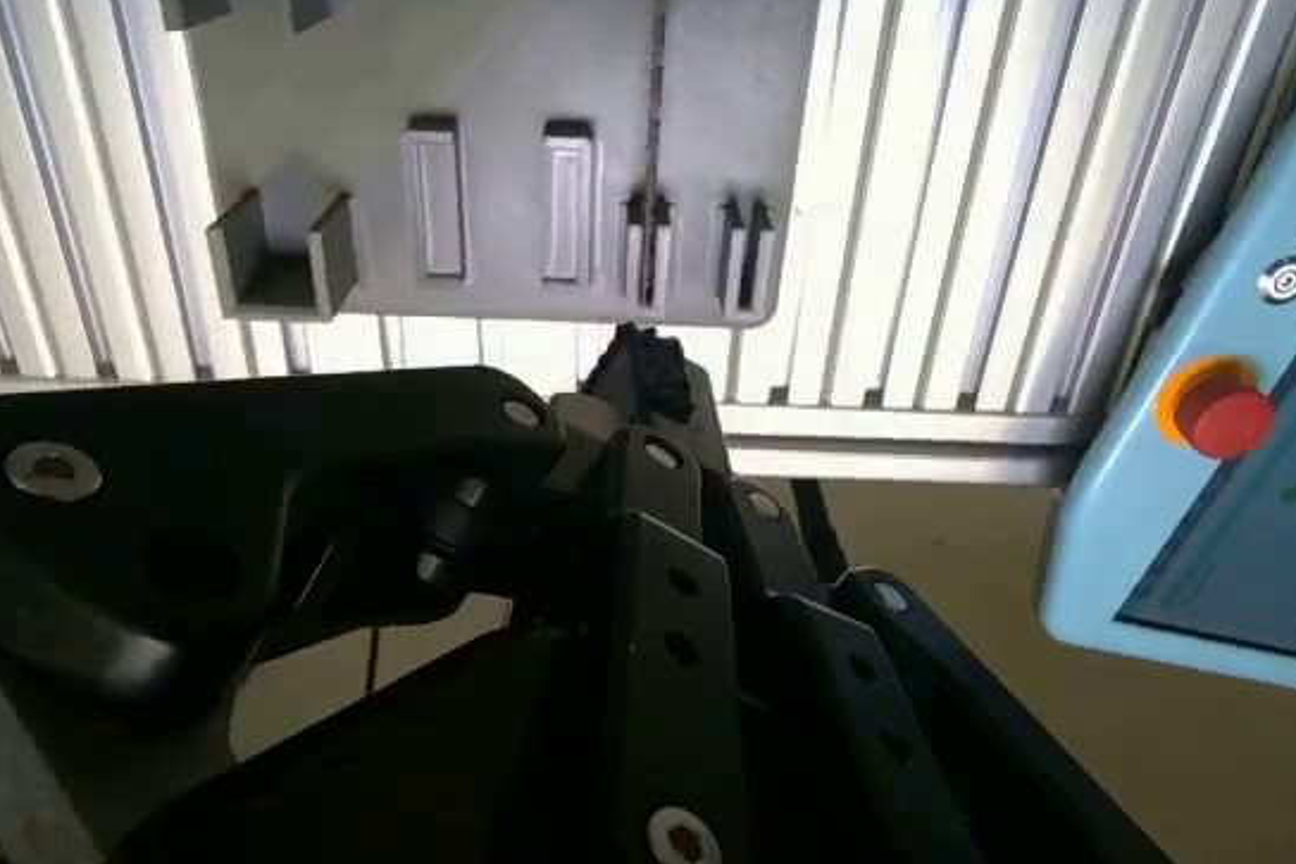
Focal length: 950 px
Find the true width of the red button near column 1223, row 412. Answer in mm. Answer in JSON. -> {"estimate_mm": 32}
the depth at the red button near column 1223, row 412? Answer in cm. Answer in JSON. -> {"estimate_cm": 32.8}
